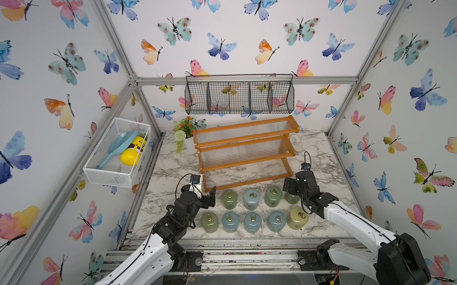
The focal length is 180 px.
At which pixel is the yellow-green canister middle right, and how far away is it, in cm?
(299, 216), 78.7 cm
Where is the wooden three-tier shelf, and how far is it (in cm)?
(256, 152), 94.4 cm
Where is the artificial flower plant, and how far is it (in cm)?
(187, 124), 105.8 cm
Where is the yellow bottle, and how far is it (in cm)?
(131, 157), 71.2 cm
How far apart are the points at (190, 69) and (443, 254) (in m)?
1.22
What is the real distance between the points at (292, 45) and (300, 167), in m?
0.57
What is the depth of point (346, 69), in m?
0.93
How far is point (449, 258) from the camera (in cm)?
56.1
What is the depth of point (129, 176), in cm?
63.2
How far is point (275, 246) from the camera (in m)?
0.82
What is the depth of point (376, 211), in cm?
89.5
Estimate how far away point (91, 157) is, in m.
0.61
